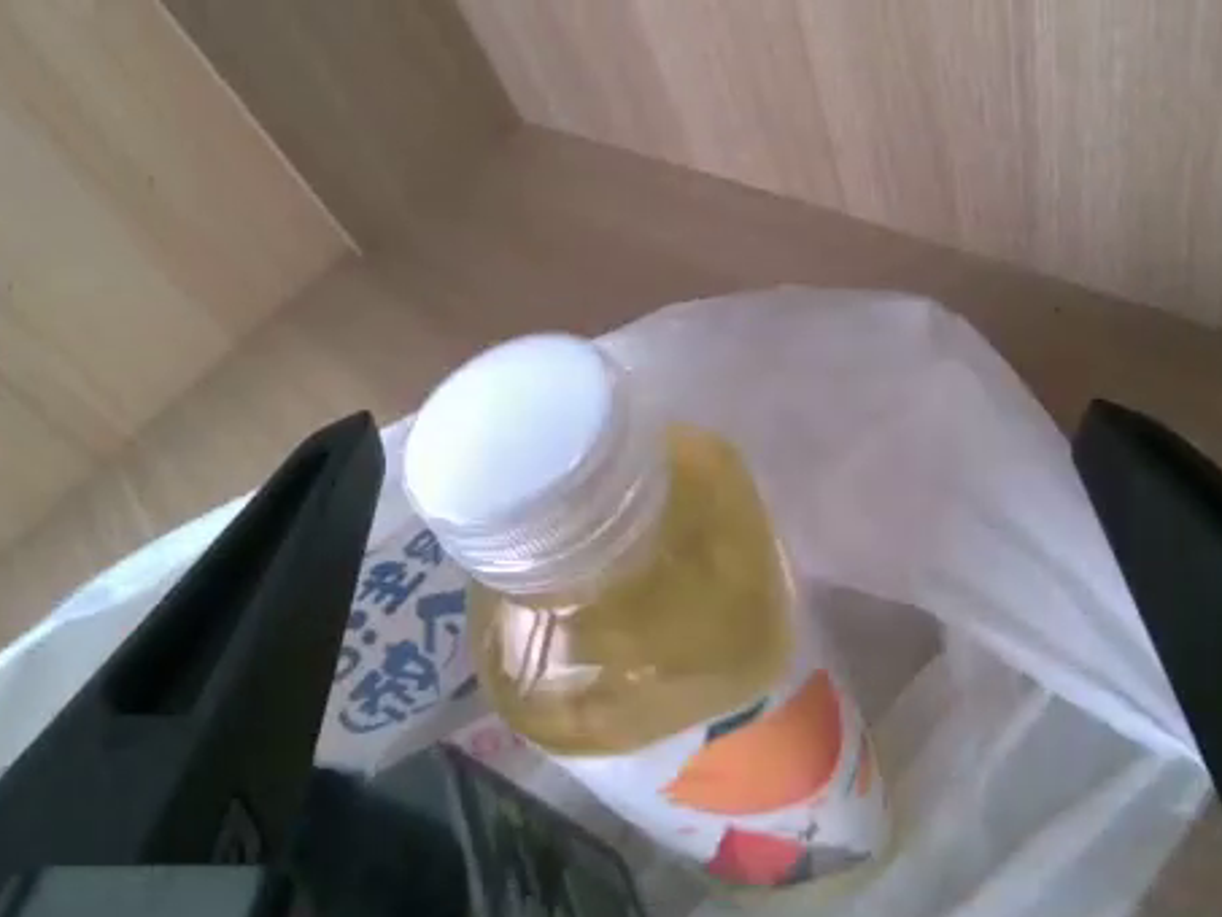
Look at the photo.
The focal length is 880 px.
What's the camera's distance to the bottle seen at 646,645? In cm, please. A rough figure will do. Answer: about 15 cm
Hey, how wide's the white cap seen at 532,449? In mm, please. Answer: about 37 mm
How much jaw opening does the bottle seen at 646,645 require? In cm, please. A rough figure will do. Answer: about 6 cm
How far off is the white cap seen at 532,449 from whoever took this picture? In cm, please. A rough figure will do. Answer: about 13 cm
